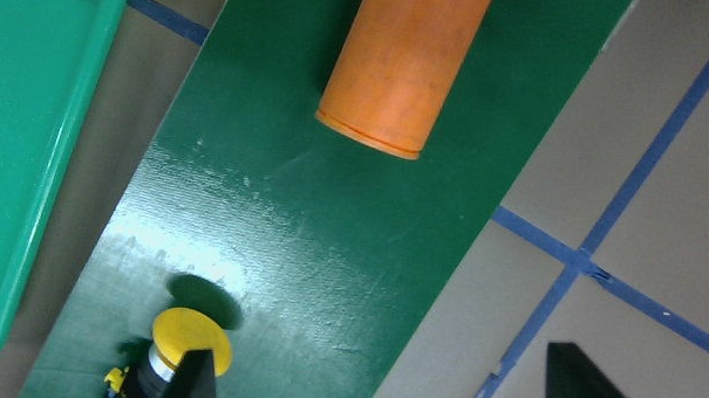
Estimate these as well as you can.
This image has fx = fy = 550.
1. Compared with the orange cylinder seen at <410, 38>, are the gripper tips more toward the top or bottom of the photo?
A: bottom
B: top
A
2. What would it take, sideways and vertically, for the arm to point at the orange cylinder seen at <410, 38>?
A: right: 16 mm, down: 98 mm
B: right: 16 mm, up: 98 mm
B
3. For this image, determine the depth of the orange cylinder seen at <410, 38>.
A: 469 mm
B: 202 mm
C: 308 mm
B
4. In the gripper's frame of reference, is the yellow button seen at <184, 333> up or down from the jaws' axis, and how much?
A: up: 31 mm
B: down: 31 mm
B
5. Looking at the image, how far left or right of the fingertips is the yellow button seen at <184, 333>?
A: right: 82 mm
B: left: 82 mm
B
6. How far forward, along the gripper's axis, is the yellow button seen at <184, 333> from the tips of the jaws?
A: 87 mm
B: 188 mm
A
